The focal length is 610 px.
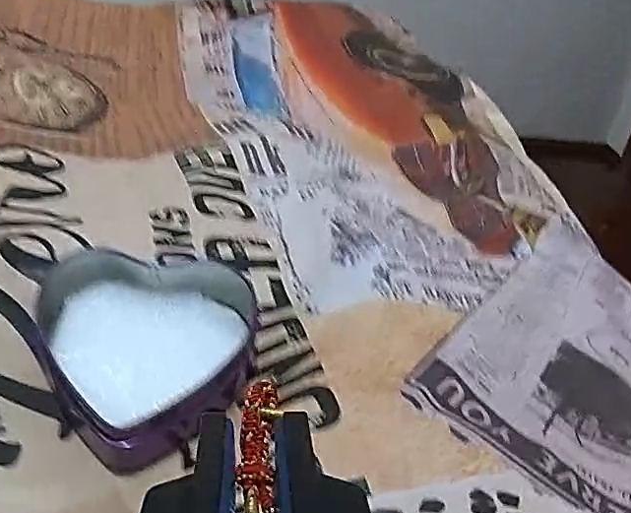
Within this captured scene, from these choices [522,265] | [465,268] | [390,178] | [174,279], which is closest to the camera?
[174,279]

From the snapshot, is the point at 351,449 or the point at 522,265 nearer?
the point at 351,449

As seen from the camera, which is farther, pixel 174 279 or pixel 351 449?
pixel 174 279

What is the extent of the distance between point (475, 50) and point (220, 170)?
152.7 cm

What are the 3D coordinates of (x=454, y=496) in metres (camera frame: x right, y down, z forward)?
(0.056, 0.093, 0.219)

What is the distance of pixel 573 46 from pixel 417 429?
195.4cm

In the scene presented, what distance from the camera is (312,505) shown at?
0.296ft

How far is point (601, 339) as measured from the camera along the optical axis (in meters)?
0.362

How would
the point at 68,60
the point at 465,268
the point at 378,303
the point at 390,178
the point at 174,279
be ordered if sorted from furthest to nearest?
the point at 68,60
the point at 390,178
the point at 465,268
the point at 378,303
the point at 174,279

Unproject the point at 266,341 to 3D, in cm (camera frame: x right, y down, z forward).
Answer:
(-2.4, 4.2, 30.0)

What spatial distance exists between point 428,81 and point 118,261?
53.6 cm

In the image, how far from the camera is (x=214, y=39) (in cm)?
72.9

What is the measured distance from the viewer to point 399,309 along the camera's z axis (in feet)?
1.008

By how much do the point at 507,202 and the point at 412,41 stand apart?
1.074 ft

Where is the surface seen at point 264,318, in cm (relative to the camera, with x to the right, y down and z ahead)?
(-2.7, 3.3, 31.7)

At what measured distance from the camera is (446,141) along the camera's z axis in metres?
0.639

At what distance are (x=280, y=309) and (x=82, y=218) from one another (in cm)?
13.4

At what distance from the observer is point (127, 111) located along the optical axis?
1.825 ft

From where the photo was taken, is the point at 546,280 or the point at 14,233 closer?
the point at 14,233

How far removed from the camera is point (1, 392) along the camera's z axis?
0.244 meters

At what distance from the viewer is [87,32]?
644 millimetres

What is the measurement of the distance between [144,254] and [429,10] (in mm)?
1497

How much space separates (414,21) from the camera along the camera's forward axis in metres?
1.584
